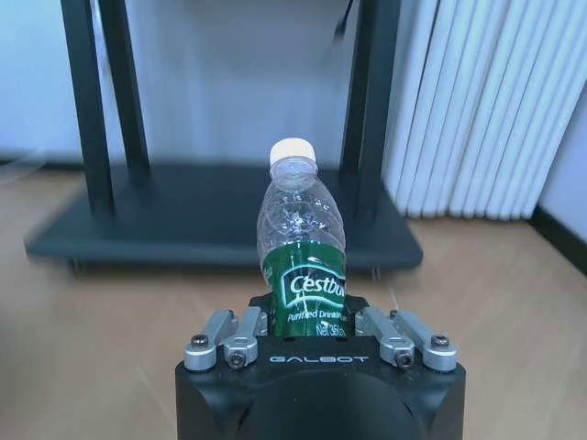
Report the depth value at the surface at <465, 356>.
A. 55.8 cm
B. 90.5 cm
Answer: A
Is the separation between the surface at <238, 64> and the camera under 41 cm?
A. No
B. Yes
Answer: A
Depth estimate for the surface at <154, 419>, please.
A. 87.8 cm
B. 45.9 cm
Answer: B
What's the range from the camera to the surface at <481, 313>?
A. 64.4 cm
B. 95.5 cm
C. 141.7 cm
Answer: A
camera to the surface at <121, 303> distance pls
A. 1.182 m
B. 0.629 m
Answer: B
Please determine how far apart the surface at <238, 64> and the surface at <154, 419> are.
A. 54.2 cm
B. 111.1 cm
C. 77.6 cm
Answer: C
